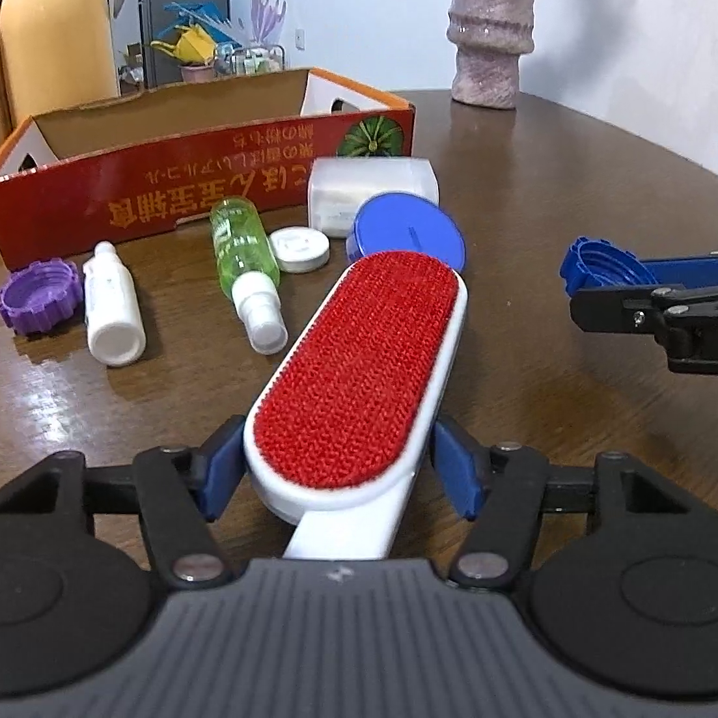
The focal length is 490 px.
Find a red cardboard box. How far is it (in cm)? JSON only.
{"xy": [133, 166], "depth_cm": 28.9}
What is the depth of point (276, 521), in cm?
15.9
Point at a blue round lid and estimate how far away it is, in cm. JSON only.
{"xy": [393, 219], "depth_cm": 25.6}
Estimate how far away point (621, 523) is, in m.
0.064
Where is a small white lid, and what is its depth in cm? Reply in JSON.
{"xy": [303, 249], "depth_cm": 29.4}
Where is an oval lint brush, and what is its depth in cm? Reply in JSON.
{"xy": [335, 434], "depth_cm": 13.1}
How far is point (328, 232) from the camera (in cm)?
31.6
